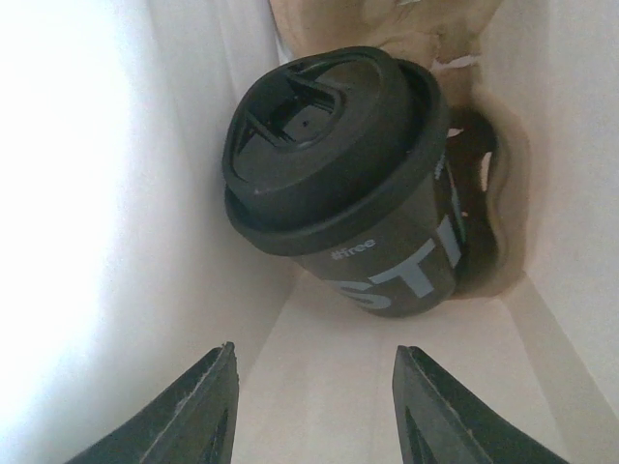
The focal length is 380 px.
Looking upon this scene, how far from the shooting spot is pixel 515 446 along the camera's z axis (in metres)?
0.05

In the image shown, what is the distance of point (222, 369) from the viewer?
87 millimetres

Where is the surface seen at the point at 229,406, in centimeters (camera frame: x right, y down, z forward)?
(-2.0, 4.5, 9.8)

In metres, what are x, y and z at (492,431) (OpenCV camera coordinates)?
(0.029, 0.030, 0.057)

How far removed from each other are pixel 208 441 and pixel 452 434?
0.05 m

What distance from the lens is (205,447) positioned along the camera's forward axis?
80mm

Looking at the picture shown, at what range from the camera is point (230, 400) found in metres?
0.10

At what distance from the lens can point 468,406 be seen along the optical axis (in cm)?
6.4

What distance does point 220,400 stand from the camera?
0.09 m

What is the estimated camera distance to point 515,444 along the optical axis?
5.4 centimetres

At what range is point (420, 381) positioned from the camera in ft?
0.26

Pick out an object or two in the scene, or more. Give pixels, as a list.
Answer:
- black lid (338, 165)
